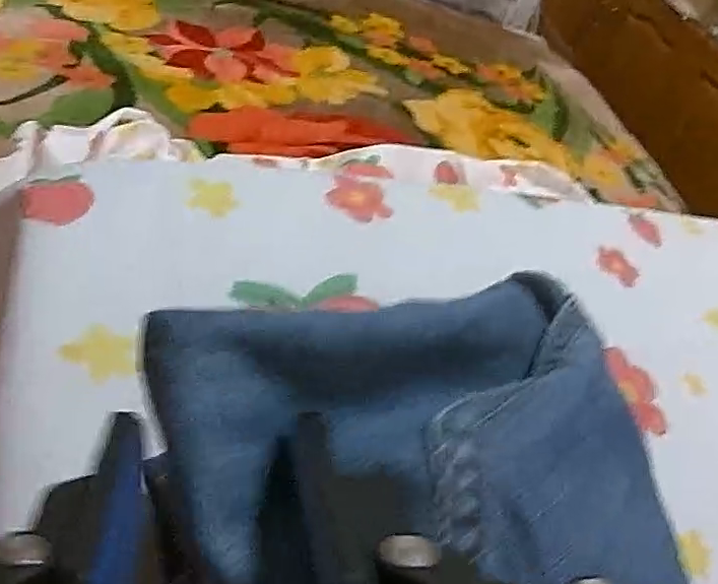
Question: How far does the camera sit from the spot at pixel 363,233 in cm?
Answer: 29.3

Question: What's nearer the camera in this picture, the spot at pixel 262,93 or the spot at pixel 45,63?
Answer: spot at pixel 45,63

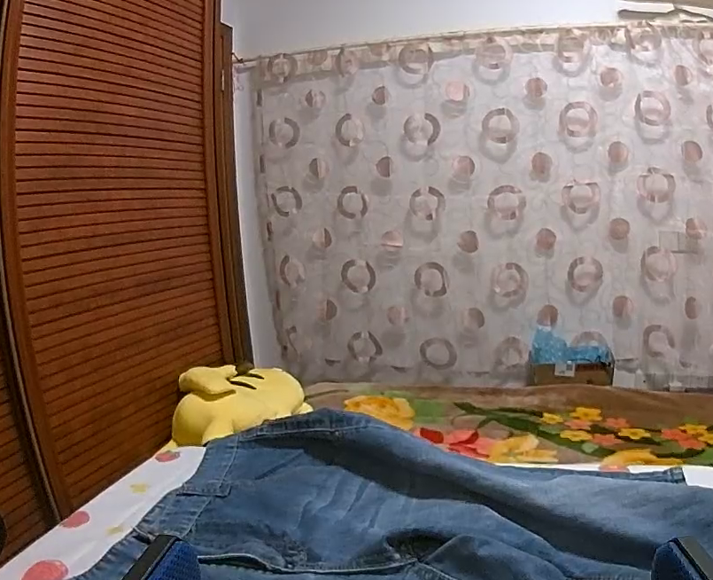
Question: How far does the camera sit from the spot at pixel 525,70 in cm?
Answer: 218.5

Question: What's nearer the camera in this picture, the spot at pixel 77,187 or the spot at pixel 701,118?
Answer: spot at pixel 77,187

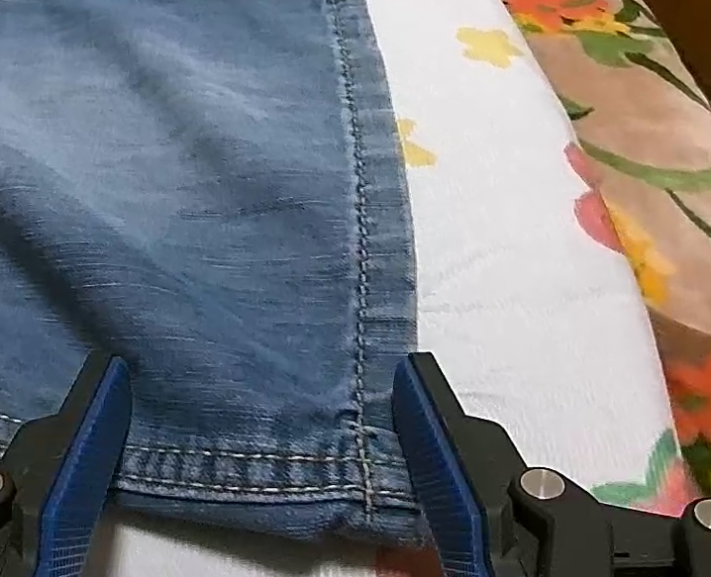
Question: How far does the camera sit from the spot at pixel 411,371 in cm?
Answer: 11.0

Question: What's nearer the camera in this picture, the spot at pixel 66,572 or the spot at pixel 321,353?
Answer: spot at pixel 66,572

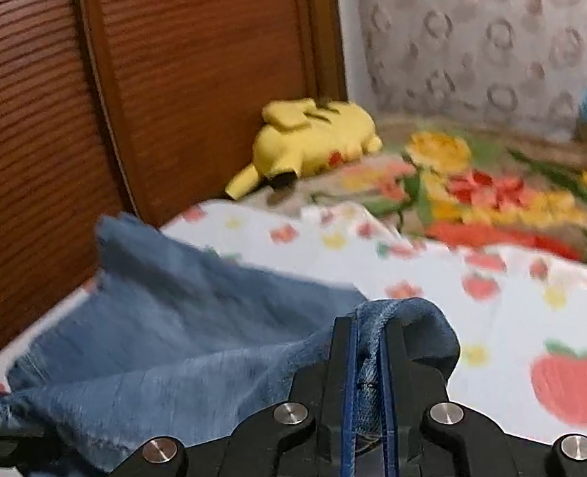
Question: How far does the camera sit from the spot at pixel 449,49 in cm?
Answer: 190.3

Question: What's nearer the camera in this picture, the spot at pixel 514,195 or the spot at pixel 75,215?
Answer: spot at pixel 75,215

